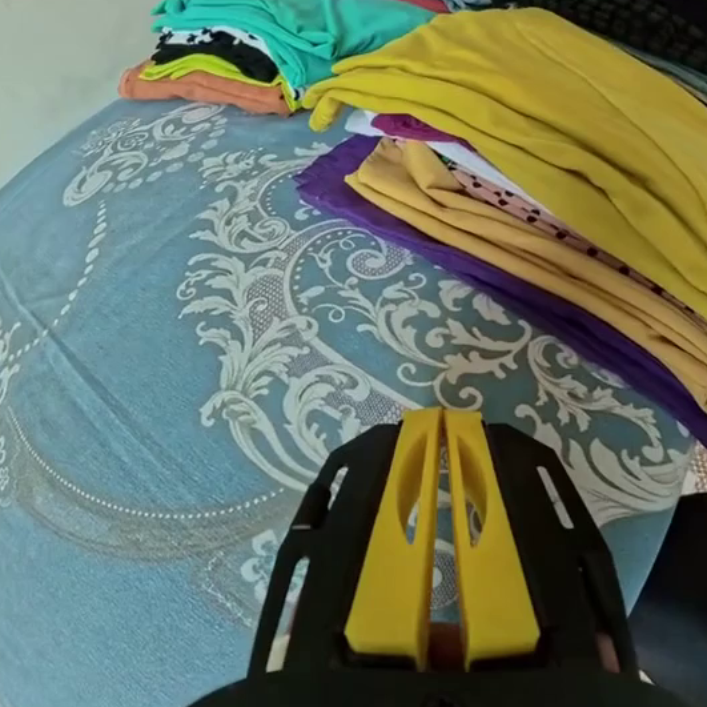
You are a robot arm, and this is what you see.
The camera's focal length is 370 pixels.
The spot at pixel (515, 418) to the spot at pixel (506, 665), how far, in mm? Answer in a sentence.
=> A straight line from the spot at pixel (515, 418) to the spot at pixel (506, 665) would be 190 mm long.
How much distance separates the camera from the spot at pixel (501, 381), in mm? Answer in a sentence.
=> The spot at pixel (501, 381) sits 234 mm from the camera.
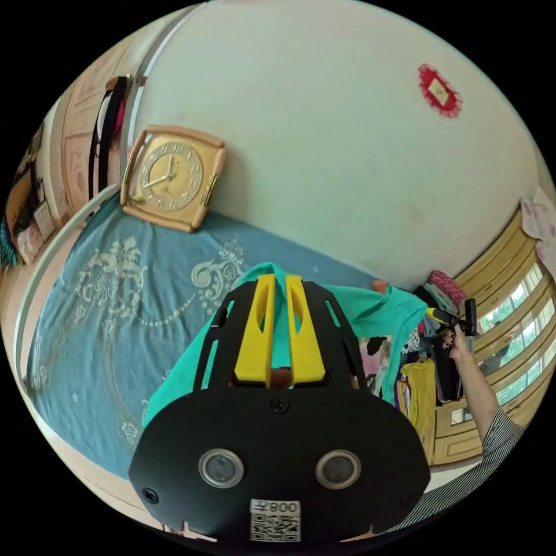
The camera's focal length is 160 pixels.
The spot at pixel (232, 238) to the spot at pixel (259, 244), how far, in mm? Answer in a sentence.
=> A straight line from the spot at pixel (232, 238) to the spot at pixel (259, 244) would be 138 mm long.
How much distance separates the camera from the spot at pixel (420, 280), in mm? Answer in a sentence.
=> The spot at pixel (420, 280) sits 1288 mm from the camera.
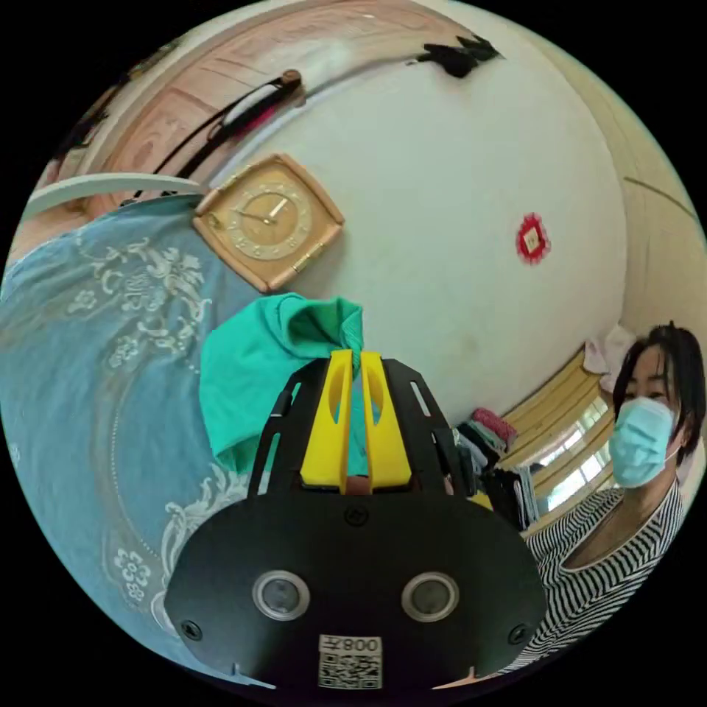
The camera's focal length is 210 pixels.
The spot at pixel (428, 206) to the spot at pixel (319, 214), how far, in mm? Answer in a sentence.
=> A straight line from the spot at pixel (428, 206) to the spot at pixel (319, 214) would be 463 mm long.
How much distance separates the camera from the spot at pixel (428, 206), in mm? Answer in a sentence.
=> The spot at pixel (428, 206) sits 715 mm from the camera.
